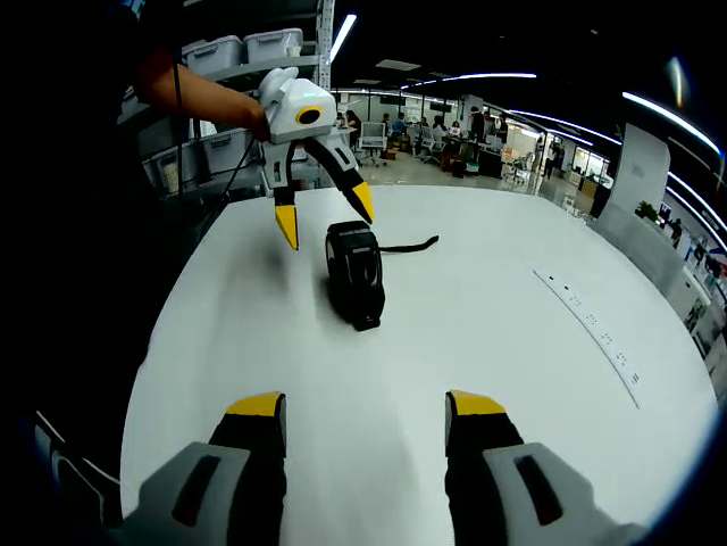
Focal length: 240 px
**Question:** Camera-to-tape measure at (353, 273) range?
**Answer:** 21.6 centimetres.

**Question:** From the camera's viewpoint, is the point at (399, 94) closer in than the point at (360, 485)?
**Answer:** No.

**Question:** What is the distance between the camera and the point at (270, 124)?
**Answer:** 19.8 centimetres.

**Question:** Give me the direct distance from the point at (415, 96) to the tape measure at (353, 273).
**Answer:** 676.1 centimetres.

**Question:** What's the camera depth reading for the point at (503, 258)?
**Answer:** 35.6 centimetres.

**Question:** Which of the point at (307, 257) and the point at (415, 96) is at the greater distance from the camera?
**Answer:** The point at (415, 96).

**Question:** What's the distance to the point at (511, 139) from the camera position?
**Answer:** 414.7 centimetres.

